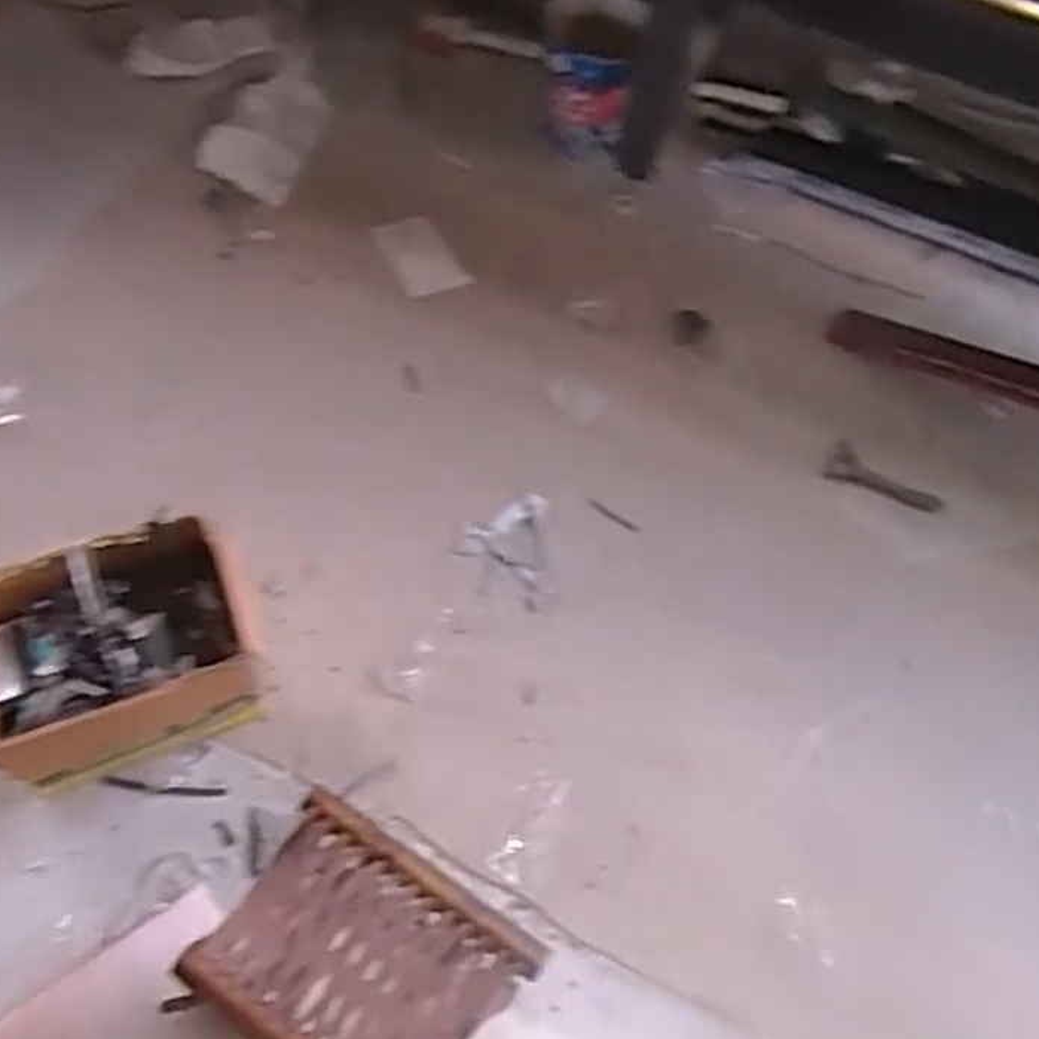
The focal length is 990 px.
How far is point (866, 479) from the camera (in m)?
1.776
